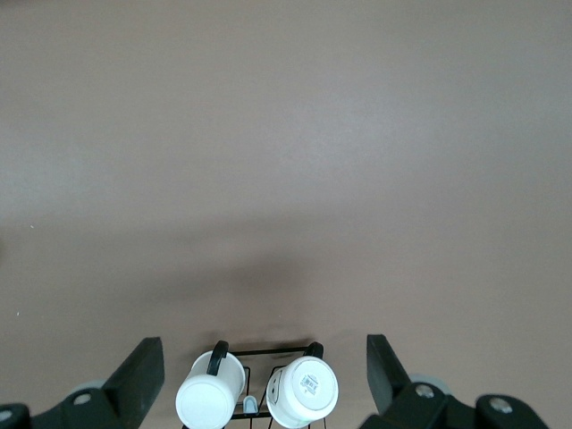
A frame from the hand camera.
<question>Euclidean distance, fingertips → the mug at (x=302, y=388)? A rough figure will do. Write numbers in words.</question>
<answer>fifteen inches</answer>
